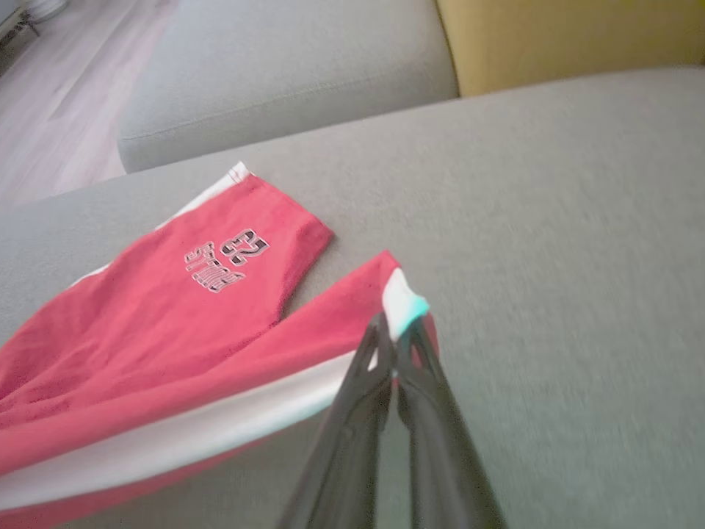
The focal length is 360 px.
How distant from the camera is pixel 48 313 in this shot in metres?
0.30

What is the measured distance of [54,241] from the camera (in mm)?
429

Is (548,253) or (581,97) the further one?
(581,97)

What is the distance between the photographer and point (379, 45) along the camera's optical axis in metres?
0.55

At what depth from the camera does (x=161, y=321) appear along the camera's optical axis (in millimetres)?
287

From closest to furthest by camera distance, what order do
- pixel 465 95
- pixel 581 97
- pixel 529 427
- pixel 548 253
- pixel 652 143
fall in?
pixel 529 427
pixel 548 253
pixel 652 143
pixel 581 97
pixel 465 95

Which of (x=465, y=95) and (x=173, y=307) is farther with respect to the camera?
(x=465, y=95)

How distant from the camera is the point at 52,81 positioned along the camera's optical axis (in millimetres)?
1935

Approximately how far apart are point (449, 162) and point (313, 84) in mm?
304

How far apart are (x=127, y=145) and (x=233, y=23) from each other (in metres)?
0.28

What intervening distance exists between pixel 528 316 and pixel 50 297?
0.43 metres

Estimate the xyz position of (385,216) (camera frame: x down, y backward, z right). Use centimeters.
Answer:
(-4.0, -30.9, 2.8)

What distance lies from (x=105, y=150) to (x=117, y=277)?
1289 mm

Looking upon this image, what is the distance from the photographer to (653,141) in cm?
28.8

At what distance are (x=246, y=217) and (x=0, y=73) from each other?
2.97 m

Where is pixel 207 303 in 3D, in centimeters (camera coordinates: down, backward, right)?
(3.0, -28.8, -11.1)

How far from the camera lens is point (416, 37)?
55.1cm

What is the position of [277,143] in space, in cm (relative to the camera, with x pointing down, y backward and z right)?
(-13.5, -42.8, -8.3)

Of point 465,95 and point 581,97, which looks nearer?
point 581,97

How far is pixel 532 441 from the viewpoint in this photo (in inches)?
7.39

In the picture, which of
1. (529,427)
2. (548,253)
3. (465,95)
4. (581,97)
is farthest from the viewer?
(465,95)

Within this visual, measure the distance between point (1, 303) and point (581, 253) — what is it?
0.54 meters

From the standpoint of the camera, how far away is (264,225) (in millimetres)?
325
